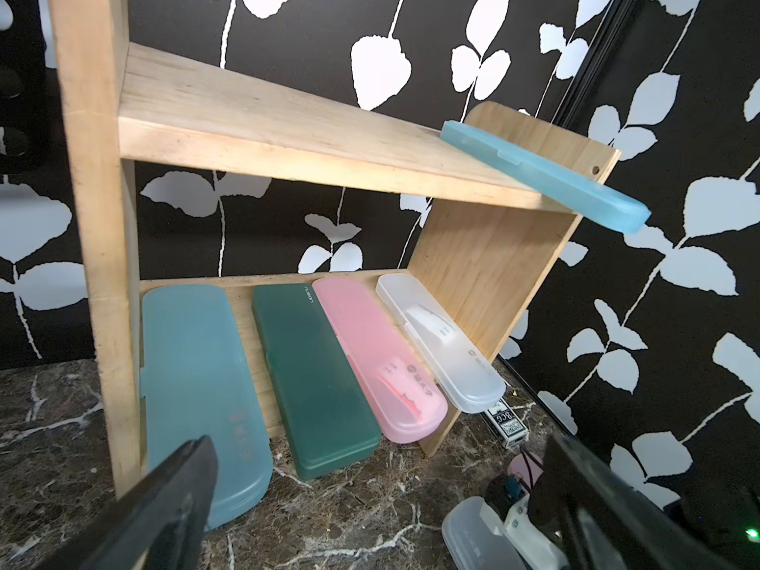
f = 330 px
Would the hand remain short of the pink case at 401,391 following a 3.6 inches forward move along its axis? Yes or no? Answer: yes
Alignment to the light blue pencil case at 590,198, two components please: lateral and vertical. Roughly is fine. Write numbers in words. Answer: right: six inches, up: one inch
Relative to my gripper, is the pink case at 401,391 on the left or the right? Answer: right
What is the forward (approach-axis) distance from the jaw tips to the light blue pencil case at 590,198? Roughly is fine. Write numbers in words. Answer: seven inches
